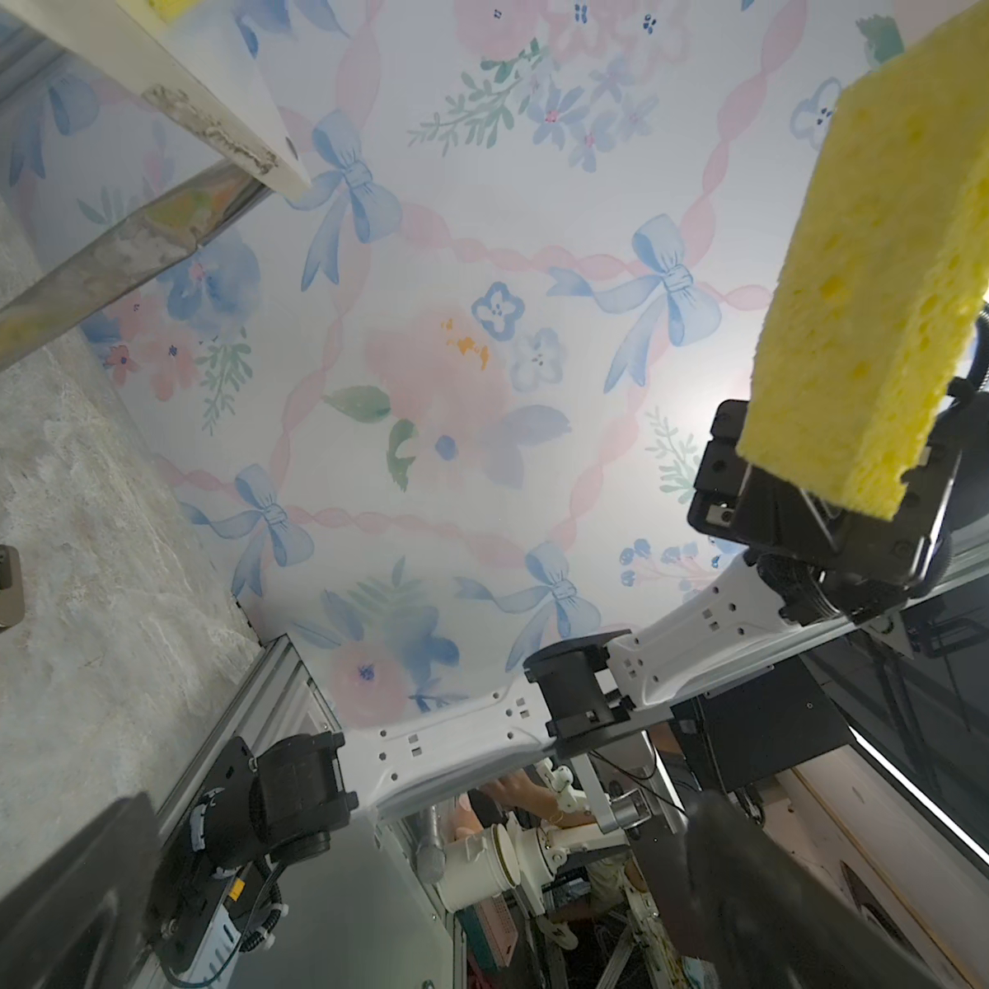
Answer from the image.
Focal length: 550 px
<question>Lateral offset direction of the mustard-yellow rectangular foam sponge at (940, 132) relative to the TCP: left or right?</question>
<answer>right</answer>
<question>Give the along-axis distance from the fingertip plane to the mustard-yellow rectangular foam sponge at (940, 132).</question>
<answer>4.1 inches</answer>
